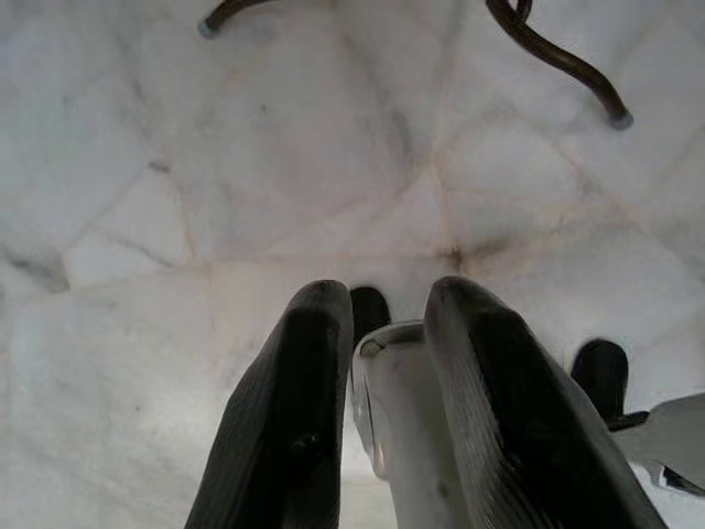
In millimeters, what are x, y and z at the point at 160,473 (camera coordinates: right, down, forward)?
(-282, 300, 642)

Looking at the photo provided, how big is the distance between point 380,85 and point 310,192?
0.619 ft

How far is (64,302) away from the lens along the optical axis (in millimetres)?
661

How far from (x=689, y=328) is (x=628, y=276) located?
4.31 inches

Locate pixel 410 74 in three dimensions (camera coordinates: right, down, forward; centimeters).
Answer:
(8.0, -28.0, 65.4)

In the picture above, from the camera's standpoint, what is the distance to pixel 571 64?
0.533 metres

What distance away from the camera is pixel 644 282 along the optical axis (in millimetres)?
628

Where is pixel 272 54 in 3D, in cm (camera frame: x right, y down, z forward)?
(-12.4, -31.4, 66.4)

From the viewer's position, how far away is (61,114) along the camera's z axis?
680 millimetres

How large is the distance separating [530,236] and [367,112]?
0.968 ft

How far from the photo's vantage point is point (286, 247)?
25.45 inches

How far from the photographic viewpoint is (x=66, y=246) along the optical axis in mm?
665

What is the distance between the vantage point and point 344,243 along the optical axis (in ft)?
2.112

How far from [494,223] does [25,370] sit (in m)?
0.720

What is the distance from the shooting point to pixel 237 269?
64.8 cm

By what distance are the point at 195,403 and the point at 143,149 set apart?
1.259 ft

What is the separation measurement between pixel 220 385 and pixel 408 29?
0.588 m

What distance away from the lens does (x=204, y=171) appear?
0.659 metres
